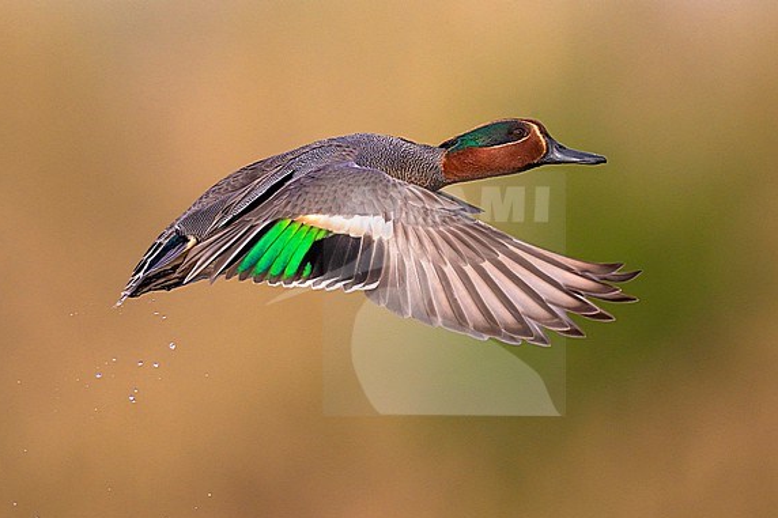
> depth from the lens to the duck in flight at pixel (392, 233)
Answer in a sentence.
I'd say 1.23 metres.
